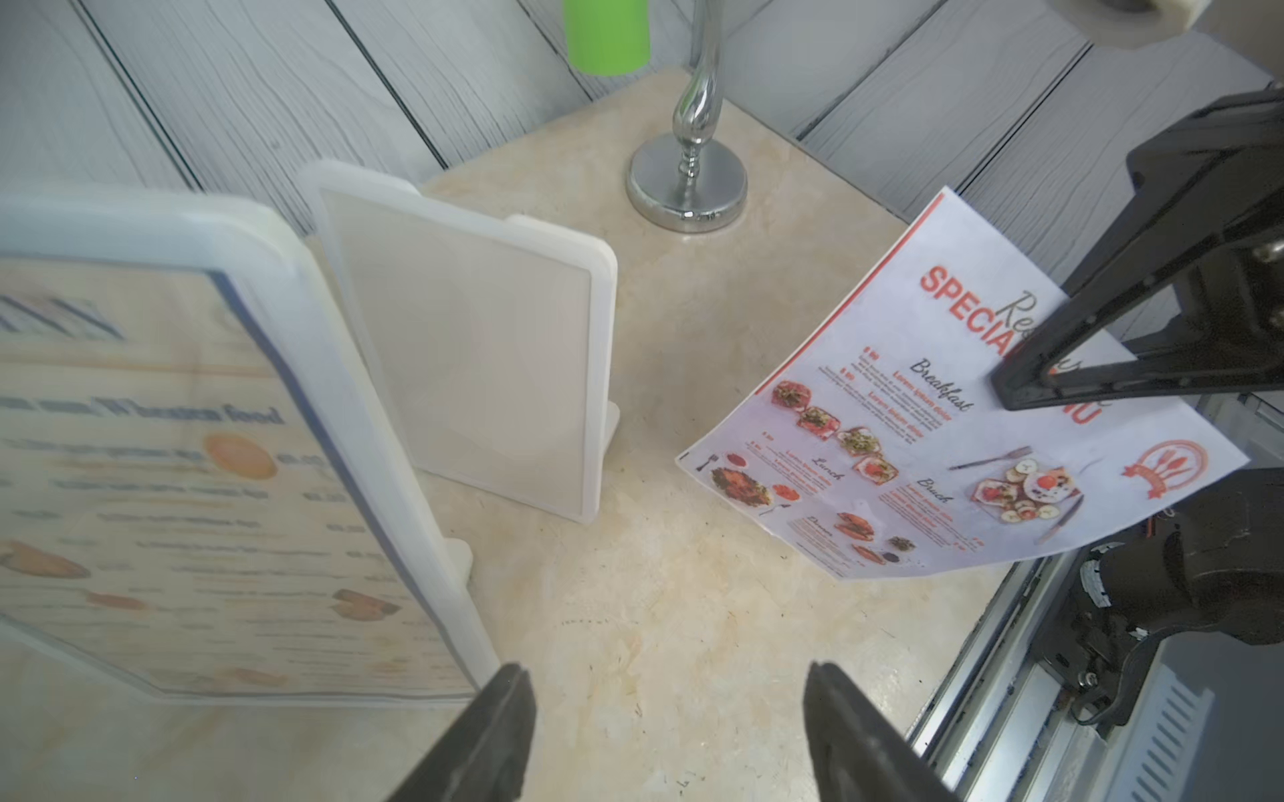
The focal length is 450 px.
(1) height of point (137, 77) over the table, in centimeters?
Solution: 13.0 centimetres
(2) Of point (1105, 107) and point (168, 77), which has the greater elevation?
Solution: Point (1105, 107)
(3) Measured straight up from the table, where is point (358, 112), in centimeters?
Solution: 6.8 centimetres
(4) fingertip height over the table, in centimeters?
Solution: 25.1 centimetres
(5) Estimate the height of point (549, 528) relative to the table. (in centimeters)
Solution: 0.0 centimetres
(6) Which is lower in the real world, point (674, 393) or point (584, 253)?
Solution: Point (674, 393)
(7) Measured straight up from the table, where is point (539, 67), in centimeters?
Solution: 5.4 centimetres
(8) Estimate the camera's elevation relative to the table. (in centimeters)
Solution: 35.8 centimetres
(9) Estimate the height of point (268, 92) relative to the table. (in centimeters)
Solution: 10.1 centimetres
